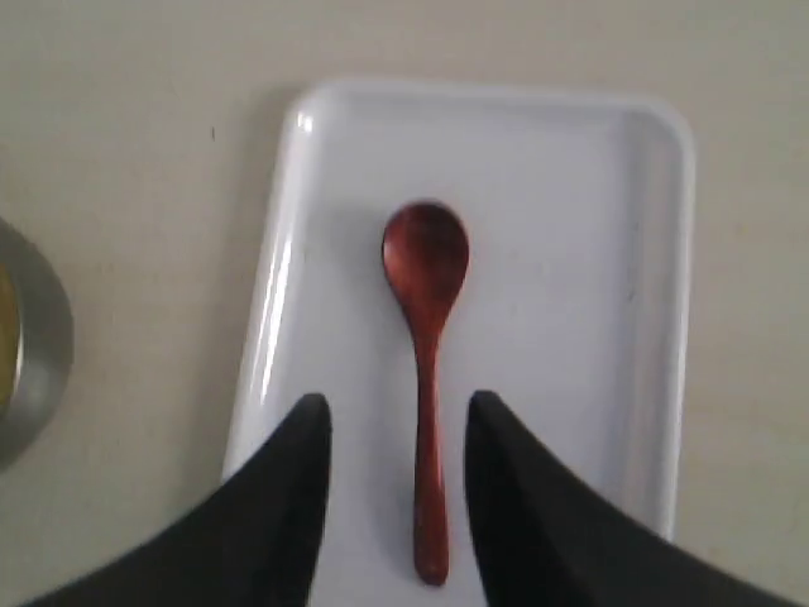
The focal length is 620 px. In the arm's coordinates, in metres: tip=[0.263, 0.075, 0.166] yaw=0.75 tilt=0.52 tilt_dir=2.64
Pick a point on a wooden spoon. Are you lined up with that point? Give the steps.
Wooden spoon: at (425, 245)
Going straight down, the gripper lands at: (458, 397)
Error right in the picture ≈ -0.014 m
Error up in the picture ≈ 0.068 m
Picture right, in the arm's axes = (cos(yaw), sin(yaw)) = (cos(0.75), sin(0.75)) = (0.732, 0.682)
Picture up, in the arm's axes = (-sin(yaw), cos(yaw)) = (-0.682, 0.732)
Move = error right × picture right + error up × picture up = -0.014 × (0.732, 0.682) + 0.068 × (-0.682, 0.732) = (-0.057, 0.040) m
Target = tip + move = (0.263, 0.075) + (-0.057, 0.040) = (0.206, 0.115) m
Length of the move = √((-0.057)² + 0.040²) = 0.070 m
Lined up (within 0.02 m)? 0.070 ≥ 0.02, so no
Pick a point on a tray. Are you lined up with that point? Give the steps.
Tray: at (569, 186)
Going straight down, the gripper lands at: (458, 397)
Error right in the picture ≈ 0.052 m
Error up in the picture ≈ 0.100 m
Picture right, in the arm's axes = (cos(yaw), sin(yaw)) = (cos(0.75), sin(0.75)) = (0.732, 0.682)
Picture up, in the arm's axes = (-sin(yaw), cos(yaw)) = (-0.682, 0.732)
Move = error right × picture right + error up × picture up = 0.052 × (0.732, 0.682) + 0.100 × (-0.682, 0.732) = (-0.030, 0.109) m
Target = tip + move = (0.263, 0.075) + (-0.030, 0.109) = (0.233, 0.184) m
Length of the move = √((-0.030)² + 0.109²) = 0.113 m
Lined up (within 0.02 m)? 0.113 ≥ 0.02, so no
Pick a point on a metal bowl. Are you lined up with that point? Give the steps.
Metal bowl: at (41, 297)
Going straight down, the gripper lands at: (458, 397)
Error right in the picture ≈ -0.168 m
Error up in the picture ≈ 0.039 m
Picture right, in the arm's axes = (cos(yaw), sin(yaw)) = (cos(0.75), sin(0.75)) = (0.732, 0.682)
Picture up, in the arm's axes = (-sin(yaw), cos(yaw)) = (-0.682, 0.732)
Move = error right × picture right + error up × picture up = -0.168 × (0.732, 0.682) + 0.039 × (-0.682, 0.732) = (-0.150, -0.086) m
Target = tip + move = (0.263, 0.075) + (-0.150, -0.086) = (0.113, -0.011) m
Length of the move = √((-0.150)² + (-0.086)²) = 0.173 m
Lined up (within 0.02 m)? 0.173 ≥ 0.02, so no
